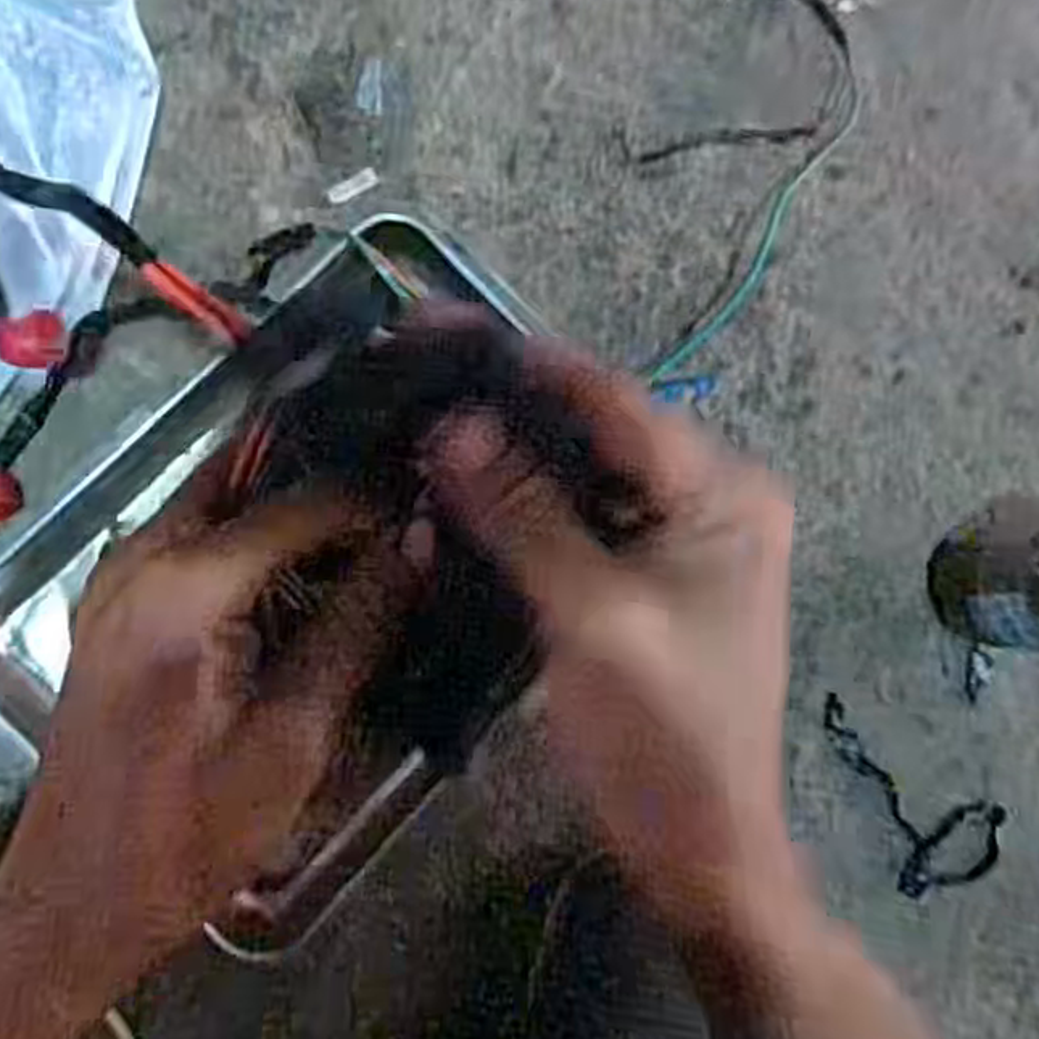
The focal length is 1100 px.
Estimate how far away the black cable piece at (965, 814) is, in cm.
63.2
